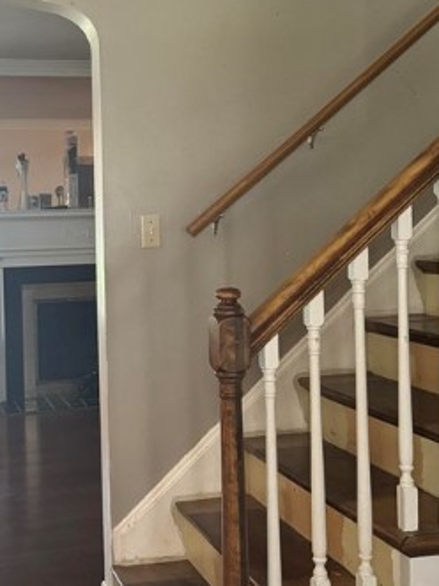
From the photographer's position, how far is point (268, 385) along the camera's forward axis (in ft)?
6.35

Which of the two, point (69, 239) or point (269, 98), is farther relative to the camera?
point (69, 239)

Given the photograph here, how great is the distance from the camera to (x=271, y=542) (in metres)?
1.96

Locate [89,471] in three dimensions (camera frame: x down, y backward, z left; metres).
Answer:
(0.94, -4.48, 0.69)

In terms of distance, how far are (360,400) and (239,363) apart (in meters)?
0.33

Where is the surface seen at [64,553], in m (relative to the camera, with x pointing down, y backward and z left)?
(1.03, -3.41, 0.62)

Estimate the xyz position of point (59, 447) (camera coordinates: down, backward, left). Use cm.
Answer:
(90, -498, 95)

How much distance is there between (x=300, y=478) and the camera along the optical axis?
2471 millimetres

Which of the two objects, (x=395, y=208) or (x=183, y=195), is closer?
(x=395, y=208)

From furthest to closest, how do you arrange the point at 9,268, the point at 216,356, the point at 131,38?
the point at 9,268, the point at 131,38, the point at 216,356

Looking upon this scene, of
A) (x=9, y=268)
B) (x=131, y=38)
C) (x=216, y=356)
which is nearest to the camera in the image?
(x=216, y=356)

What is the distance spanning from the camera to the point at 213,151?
9.36 ft

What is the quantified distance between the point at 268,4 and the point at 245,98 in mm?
335

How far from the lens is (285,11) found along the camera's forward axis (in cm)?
290

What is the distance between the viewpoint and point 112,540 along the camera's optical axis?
2.85m

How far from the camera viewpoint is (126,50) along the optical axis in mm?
2711

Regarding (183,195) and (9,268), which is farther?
(9,268)

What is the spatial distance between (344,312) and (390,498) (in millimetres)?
930

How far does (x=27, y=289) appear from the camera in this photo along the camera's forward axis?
6.10 m

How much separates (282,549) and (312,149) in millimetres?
1356

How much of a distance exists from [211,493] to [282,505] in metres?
0.39

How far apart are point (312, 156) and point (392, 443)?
1.06 metres

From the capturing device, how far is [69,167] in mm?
6184
